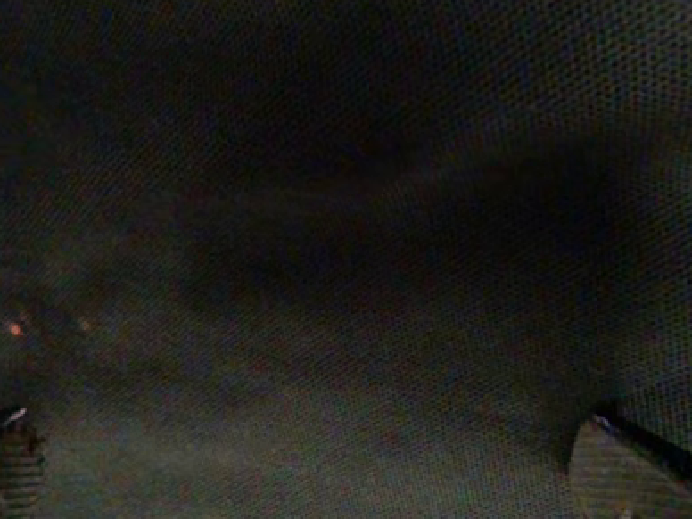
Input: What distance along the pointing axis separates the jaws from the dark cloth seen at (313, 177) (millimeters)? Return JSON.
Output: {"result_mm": 19}
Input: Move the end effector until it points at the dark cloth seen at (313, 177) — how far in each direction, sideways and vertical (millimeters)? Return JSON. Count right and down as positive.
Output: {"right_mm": 1, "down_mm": -39}
